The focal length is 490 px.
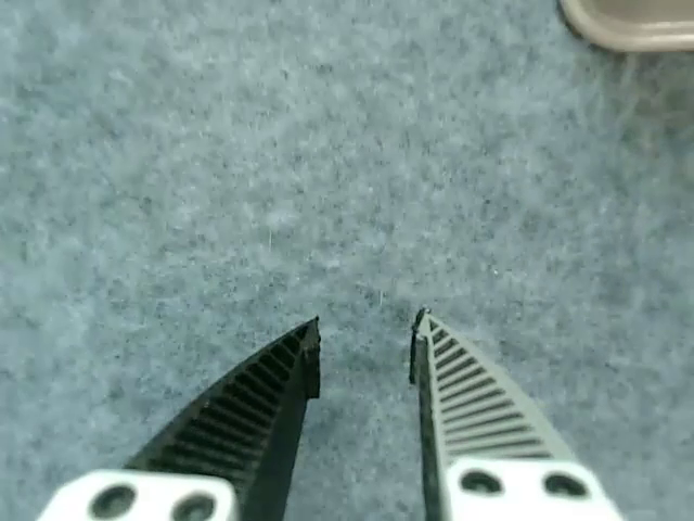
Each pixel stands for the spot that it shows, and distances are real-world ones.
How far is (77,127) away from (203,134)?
38 millimetres

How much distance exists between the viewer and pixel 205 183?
0.139 meters

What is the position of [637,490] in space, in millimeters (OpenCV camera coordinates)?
(73, 57, 123)

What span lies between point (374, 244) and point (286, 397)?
0.050 metres

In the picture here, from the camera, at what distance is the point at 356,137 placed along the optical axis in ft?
0.441

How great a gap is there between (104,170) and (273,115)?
0.052m

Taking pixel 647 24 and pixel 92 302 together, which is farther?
pixel 92 302

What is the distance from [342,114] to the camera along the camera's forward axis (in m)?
0.135

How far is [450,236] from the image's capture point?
132 mm

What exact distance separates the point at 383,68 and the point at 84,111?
0.286ft

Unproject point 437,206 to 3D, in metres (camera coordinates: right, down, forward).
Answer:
(0.025, -0.015, 0.133)

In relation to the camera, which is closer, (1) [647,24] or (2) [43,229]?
(1) [647,24]

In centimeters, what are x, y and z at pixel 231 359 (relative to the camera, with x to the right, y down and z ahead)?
(-3.2, 2.8, 13.8)

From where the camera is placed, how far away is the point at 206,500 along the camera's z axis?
0.071 meters

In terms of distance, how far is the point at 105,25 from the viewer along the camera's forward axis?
14.4 centimetres

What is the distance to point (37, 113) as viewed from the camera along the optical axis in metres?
0.145

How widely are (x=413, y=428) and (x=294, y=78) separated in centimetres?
10.1

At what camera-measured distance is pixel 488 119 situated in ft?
0.434

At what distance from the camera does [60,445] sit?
0.471ft
